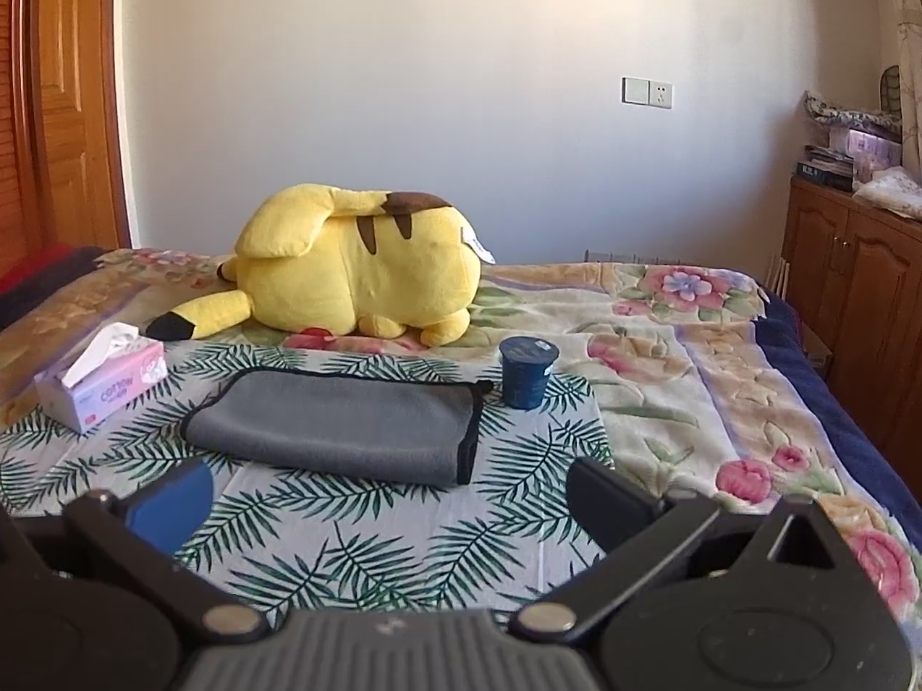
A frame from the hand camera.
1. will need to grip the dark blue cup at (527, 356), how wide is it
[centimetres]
5.4 centimetres
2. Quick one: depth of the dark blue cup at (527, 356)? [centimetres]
58.1 centimetres
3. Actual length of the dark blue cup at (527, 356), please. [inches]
3.3 inches
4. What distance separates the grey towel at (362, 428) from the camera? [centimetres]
54.0 centimetres
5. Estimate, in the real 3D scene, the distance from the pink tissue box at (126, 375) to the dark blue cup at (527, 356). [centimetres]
46.7 centimetres
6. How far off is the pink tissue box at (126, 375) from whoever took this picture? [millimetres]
584 millimetres
